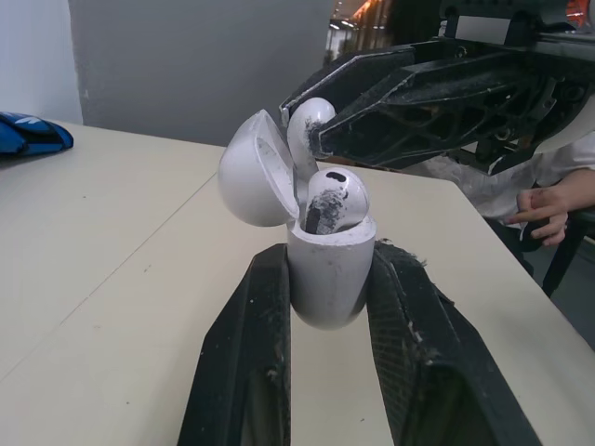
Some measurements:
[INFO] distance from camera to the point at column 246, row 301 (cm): 6.9
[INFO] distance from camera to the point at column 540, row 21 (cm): 10.9
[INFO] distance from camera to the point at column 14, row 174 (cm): 44.9
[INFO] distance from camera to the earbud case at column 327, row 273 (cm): 7.7
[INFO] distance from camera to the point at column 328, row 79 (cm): 10.0
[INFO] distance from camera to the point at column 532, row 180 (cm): 89.7
